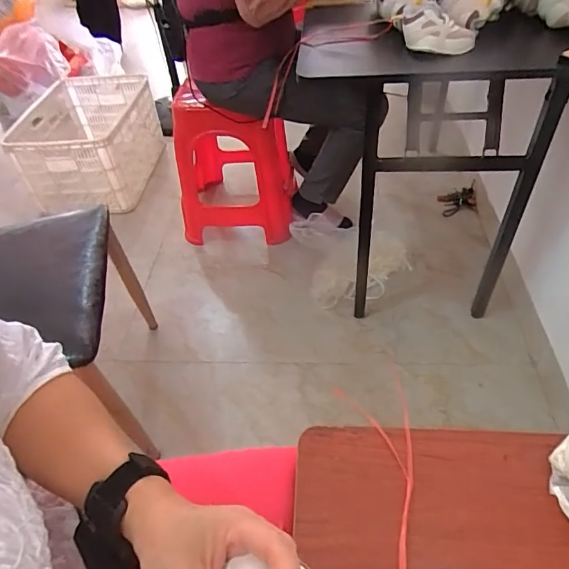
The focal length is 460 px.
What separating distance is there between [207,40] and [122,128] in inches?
27.22

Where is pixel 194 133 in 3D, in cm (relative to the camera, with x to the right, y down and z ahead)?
(-29.7, -49.9, 151.3)

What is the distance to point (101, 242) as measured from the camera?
1019 millimetres

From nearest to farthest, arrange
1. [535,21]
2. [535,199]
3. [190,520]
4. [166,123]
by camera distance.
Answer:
[190,520], [535,21], [535,199], [166,123]

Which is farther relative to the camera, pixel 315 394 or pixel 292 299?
pixel 292 299

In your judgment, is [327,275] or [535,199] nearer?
[535,199]

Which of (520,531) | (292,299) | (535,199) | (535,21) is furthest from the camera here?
(292,299)

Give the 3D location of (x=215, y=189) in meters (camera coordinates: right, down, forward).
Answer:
(-0.294, -0.403, 1.948)

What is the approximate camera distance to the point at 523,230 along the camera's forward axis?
1190 mm

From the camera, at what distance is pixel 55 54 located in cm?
238.2

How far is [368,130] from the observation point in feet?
4.383

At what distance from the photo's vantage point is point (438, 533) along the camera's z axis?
0.469 m

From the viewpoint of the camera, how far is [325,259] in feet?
4.799

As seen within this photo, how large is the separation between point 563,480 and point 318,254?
1050 mm

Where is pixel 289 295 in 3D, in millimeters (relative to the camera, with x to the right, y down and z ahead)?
(14, 34, 1460)

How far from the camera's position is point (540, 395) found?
124.5 cm

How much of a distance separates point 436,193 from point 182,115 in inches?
39.52

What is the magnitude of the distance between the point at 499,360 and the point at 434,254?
44.1cm

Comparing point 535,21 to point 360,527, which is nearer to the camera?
point 360,527

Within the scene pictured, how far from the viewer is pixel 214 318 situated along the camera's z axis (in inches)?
55.59

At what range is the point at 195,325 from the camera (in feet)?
4.550

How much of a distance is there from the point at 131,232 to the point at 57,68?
3.996 ft

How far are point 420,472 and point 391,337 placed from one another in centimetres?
84.6
